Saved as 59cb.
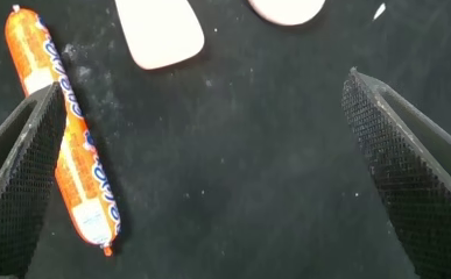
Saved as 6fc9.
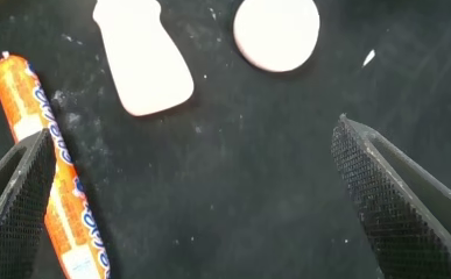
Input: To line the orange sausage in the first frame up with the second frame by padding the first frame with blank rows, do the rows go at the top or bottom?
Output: Top
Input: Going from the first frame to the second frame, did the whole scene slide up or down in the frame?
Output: Down
